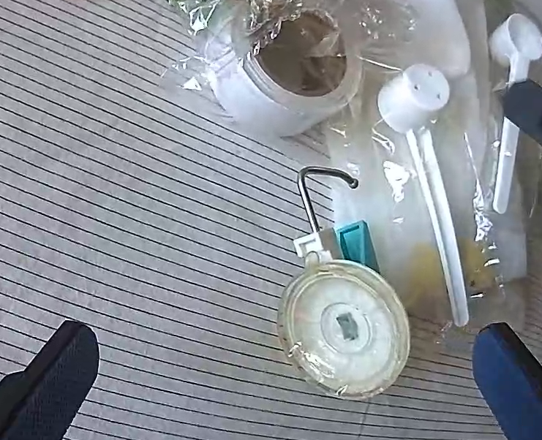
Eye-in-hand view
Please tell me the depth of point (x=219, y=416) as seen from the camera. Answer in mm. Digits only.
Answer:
147
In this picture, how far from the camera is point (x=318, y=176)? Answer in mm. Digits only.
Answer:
192
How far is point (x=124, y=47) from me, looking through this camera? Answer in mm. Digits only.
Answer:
161
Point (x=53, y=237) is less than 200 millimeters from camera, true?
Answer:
Yep
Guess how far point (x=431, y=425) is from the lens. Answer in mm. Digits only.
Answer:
194
